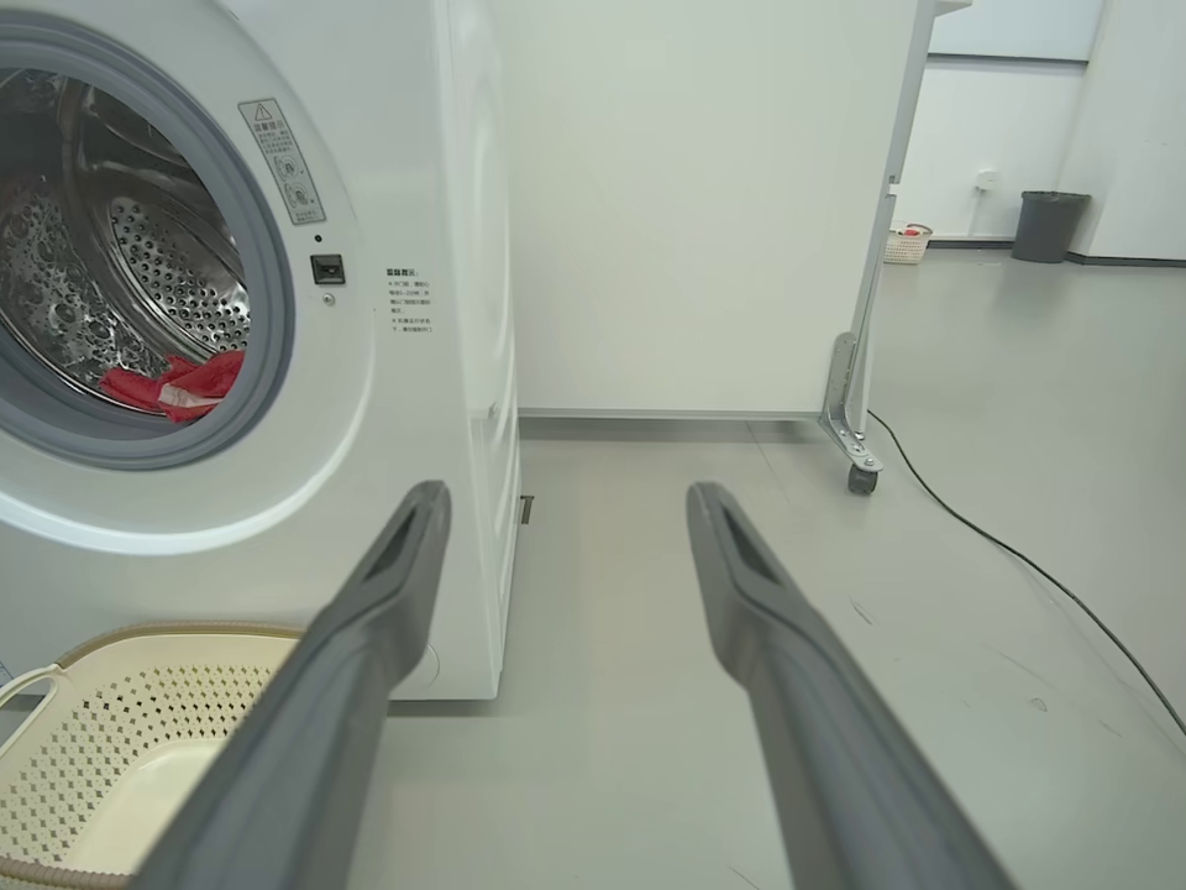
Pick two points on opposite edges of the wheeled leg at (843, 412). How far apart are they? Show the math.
Real size ~ 24.2 cm
Edge pixels: (832, 358), (861, 493)
Size in pixels = sqrt((861 - 832)**2 + (493 - 358)**2) = 138 px
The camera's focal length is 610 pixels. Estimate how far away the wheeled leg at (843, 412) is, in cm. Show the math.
Depth = focal length * real size / size in pixels = 610 * 24.2 / 138 = 107.0 cm
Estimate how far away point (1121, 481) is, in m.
1.020
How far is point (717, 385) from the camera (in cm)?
109.1
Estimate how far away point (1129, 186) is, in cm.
236.6
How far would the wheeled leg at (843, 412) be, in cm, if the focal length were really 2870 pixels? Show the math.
Depth = focal length * real size / size in pixels = 2870 * 24.2 / 138 = 503.3 cm
